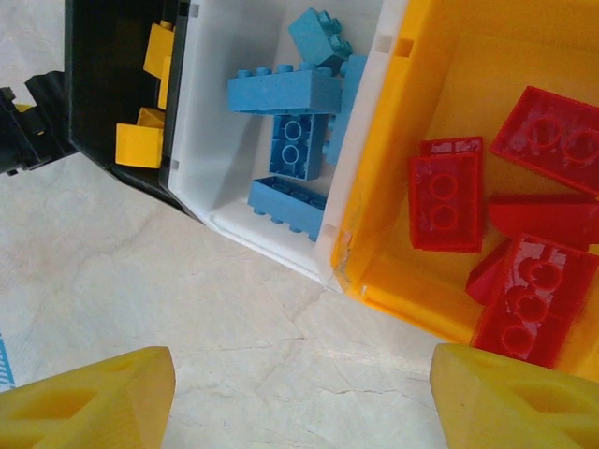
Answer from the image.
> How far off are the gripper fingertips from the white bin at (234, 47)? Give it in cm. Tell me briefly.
The white bin at (234, 47) is located 20 cm from the end effector's fingertips.
